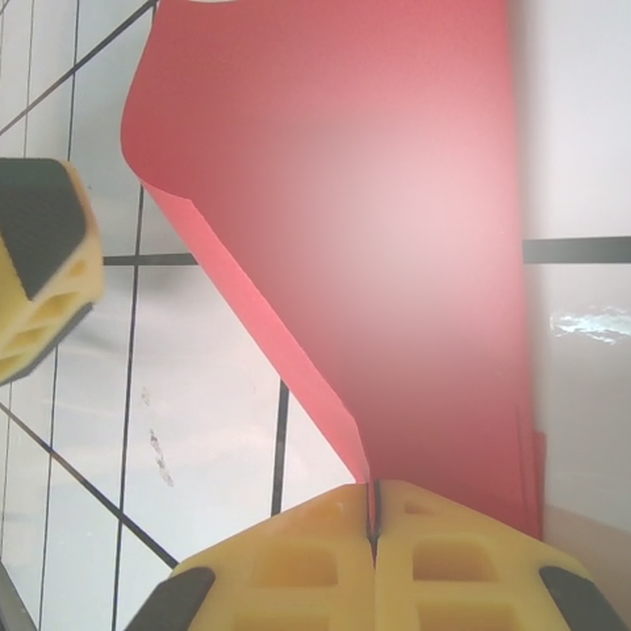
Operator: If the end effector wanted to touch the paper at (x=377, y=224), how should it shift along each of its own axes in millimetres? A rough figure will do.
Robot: right: 1mm; up: 45mm; forward: 29mm
